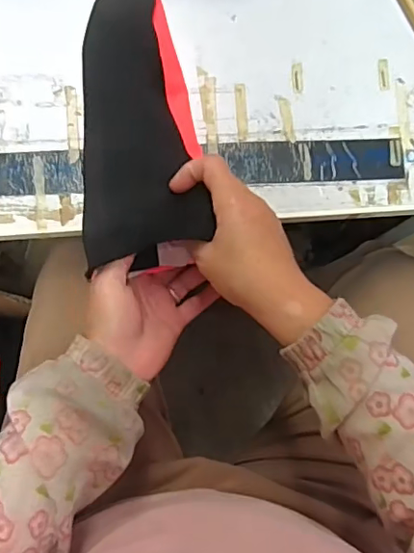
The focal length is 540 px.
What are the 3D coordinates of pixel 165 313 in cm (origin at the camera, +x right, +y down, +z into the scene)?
(-3.7, 3.2, 46.0)

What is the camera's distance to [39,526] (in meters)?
0.35

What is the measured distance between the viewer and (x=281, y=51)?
504 millimetres

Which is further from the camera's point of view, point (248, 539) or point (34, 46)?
point (34, 46)

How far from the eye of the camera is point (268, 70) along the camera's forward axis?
50.0 cm

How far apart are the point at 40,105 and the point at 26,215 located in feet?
0.34

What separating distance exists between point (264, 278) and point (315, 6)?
11.54 inches

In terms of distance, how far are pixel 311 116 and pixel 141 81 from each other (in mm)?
162

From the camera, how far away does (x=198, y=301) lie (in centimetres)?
47.7

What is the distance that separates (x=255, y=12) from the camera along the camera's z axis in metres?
0.51

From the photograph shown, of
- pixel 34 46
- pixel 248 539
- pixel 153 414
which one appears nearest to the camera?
pixel 248 539

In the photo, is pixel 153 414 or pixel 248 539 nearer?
pixel 248 539

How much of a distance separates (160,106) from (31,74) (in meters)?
0.13

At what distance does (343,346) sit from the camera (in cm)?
36.3

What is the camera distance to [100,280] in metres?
0.41

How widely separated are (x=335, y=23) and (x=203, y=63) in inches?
5.20

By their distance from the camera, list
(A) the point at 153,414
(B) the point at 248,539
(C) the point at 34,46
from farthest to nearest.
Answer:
1. (A) the point at 153,414
2. (C) the point at 34,46
3. (B) the point at 248,539

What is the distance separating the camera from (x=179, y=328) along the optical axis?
460 millimetres

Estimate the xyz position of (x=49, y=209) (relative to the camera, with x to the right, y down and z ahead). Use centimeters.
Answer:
(-13.7, -5.8, 46.3)

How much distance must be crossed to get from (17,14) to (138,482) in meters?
0.44

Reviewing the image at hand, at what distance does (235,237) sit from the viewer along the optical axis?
0.39 m

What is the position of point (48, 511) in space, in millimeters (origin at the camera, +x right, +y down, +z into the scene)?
(-107, 157, 356)
